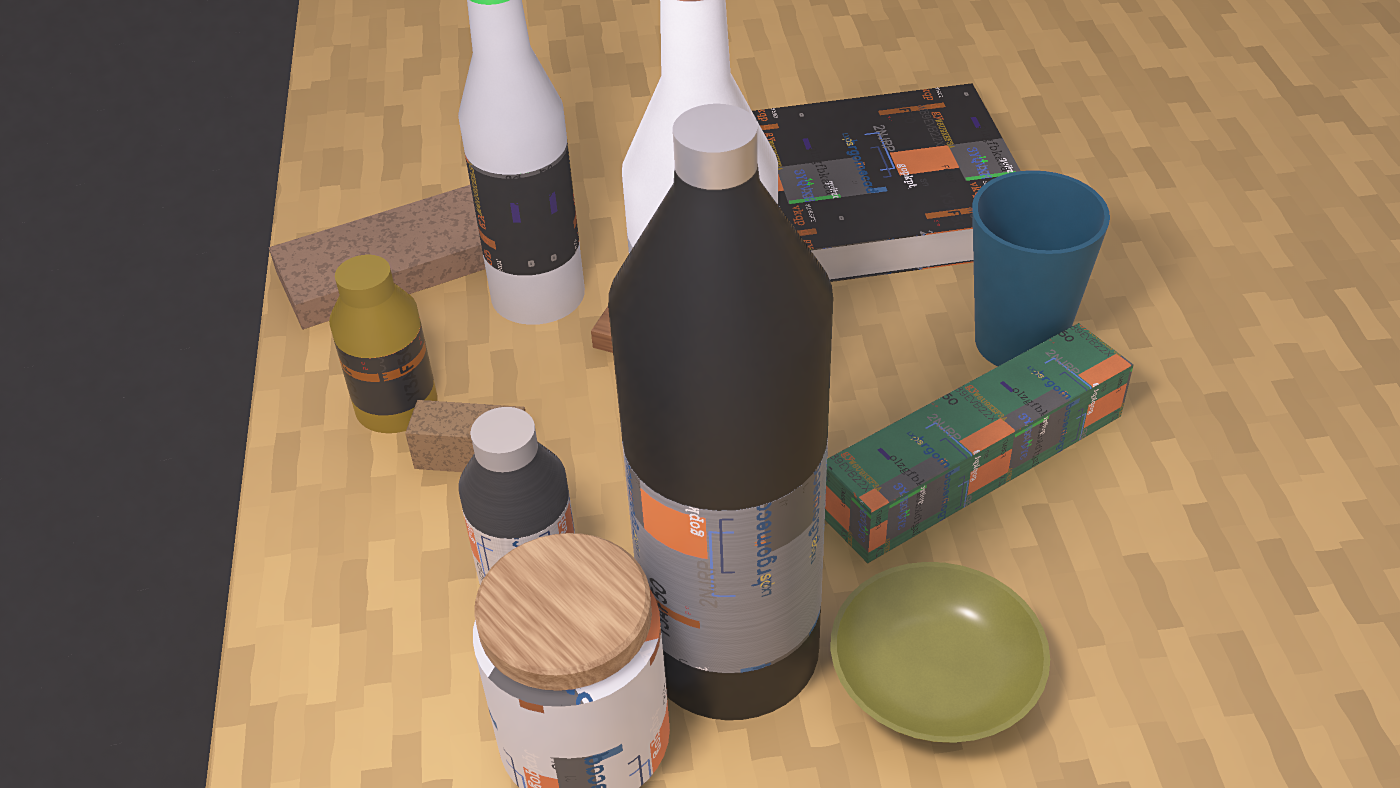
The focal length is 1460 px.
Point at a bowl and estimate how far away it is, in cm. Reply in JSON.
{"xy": [940, 652], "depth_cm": 72.1}
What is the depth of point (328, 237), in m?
0.943
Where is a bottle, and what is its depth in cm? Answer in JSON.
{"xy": [726, 423], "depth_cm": 55.7}
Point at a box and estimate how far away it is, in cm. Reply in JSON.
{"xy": [397, 235], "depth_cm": 94.2}
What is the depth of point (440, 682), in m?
0.723
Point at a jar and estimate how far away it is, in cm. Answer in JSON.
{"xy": [572, 664], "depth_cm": 59.6}
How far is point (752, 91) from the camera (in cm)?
108.6
